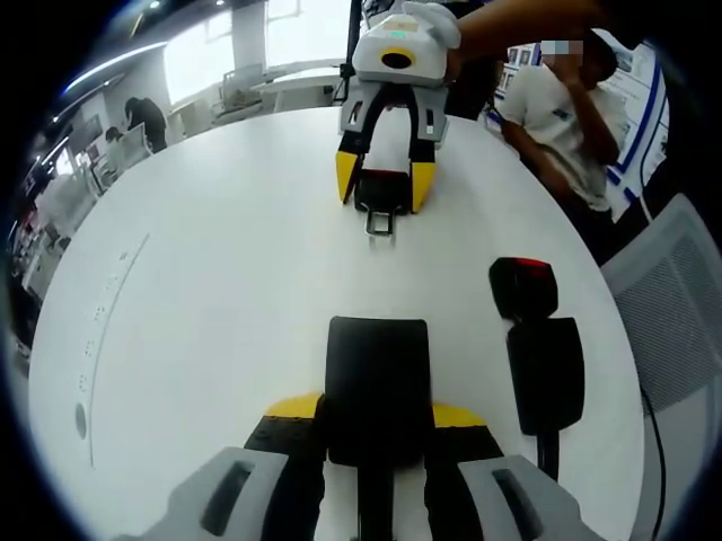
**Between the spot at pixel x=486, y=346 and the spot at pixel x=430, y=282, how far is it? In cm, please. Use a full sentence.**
Measured in 3D, the distance from the spot at pixel x=430, y=282 to the spot at pixel x=486, y=346 is 6.2 centimetres.

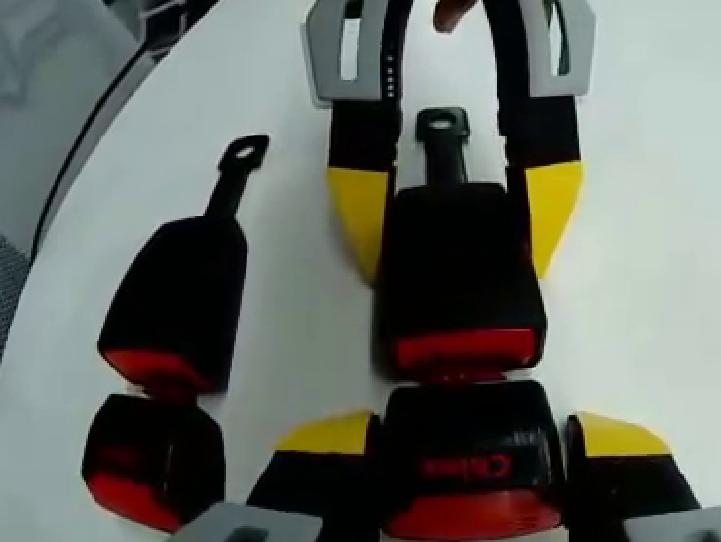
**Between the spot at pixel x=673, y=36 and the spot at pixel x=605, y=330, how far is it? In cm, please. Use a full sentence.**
Measured in 3D, the distance from the spot at pixel x=605, y=330 to the spot at pixel x=673, y=36 is 34.9 centimetres.

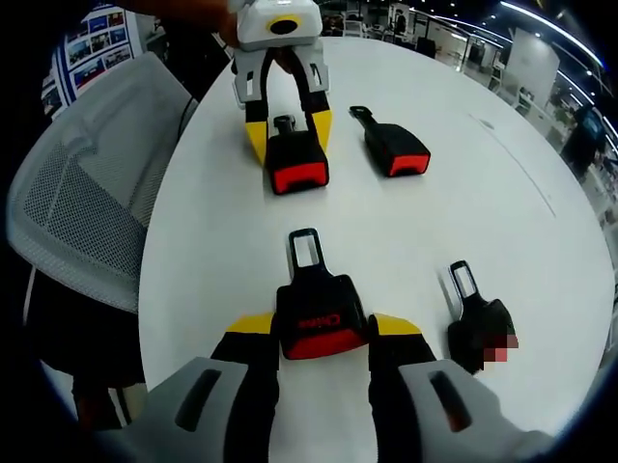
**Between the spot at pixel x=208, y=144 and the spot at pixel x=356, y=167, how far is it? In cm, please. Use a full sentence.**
Measured in 3D, the distance from the spot at pixel x=356, y=167 to the spot at pixel x=208, y=144 is 20.8 centimetres.

